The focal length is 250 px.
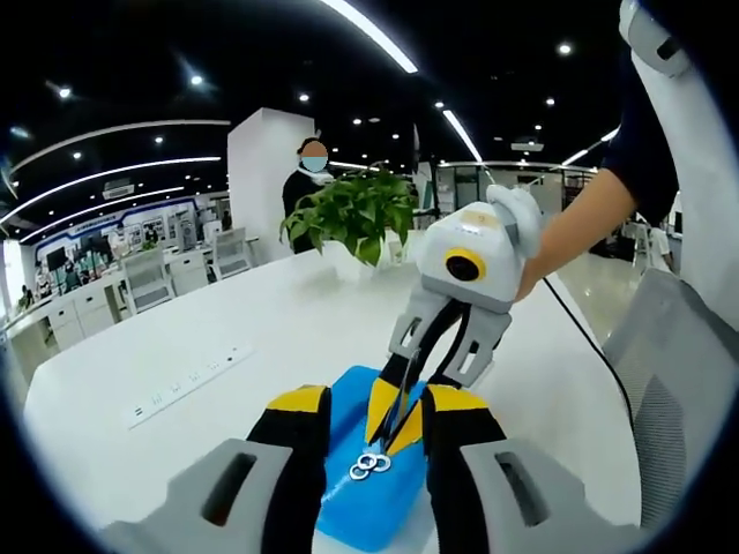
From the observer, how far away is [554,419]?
18.0 centimetres

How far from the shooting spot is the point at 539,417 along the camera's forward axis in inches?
7.55

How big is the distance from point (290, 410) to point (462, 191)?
586.2 centimetres

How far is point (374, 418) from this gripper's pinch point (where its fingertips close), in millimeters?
50

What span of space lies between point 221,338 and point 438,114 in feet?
15.428

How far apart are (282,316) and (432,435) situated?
49.8cm

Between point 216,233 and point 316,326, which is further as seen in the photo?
point 216,233

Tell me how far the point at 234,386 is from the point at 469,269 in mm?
339

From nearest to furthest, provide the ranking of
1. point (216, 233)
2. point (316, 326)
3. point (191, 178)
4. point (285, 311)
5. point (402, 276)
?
point (316, 326), point (285, 311), point (402, 276), point (216, 233), point (191, 178)

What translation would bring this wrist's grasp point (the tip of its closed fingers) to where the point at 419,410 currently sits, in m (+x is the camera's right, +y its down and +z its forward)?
(0.026, 0.029, 0.027)

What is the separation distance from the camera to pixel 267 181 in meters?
2.809

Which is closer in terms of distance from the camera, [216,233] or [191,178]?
[216,233]

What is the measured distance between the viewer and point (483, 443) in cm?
6.1

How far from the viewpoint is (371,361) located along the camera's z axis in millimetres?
344

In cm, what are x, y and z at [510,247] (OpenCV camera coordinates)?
(8.4, -1.9, 13.3)

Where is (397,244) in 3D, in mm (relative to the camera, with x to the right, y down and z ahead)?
(77, -112, 801)

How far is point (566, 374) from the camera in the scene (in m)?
0.239

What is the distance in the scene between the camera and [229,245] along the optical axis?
240.7 centimetres

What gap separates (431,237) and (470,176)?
5785 millimetres

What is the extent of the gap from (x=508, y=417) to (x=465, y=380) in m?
0.137

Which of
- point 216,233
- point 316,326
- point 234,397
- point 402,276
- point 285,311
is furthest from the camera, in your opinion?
point 216,233

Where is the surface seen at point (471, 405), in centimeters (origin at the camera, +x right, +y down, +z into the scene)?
(4.0, 5.3, 8.5)

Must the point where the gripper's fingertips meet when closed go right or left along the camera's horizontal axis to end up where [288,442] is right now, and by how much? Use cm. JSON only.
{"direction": "left", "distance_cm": 3.2}

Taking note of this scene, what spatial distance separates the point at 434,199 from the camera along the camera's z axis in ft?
6.266

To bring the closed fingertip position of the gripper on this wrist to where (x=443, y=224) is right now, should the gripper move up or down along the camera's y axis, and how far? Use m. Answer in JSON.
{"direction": "up", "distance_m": 0.092}

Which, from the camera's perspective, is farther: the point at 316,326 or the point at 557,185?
the point at 557,185

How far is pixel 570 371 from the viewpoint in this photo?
242mm
